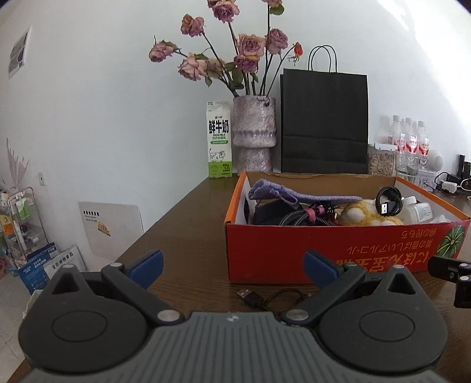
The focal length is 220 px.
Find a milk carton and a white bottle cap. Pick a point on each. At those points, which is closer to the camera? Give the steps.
Milk carton: at (218, 112), depth ≈ 61.0 cm
White bottle cap: at (411, 200), depth ≈ 23.3 cm
Compare the depths: 23.3 < 61.0
Answer: white bottle cap
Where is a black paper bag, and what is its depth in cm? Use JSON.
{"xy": [324, 107], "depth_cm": 53.7}
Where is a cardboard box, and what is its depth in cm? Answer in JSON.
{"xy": [262, 254], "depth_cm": 19.8}
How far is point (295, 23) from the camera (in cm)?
54.1
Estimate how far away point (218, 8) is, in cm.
36.0
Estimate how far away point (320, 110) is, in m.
0.541
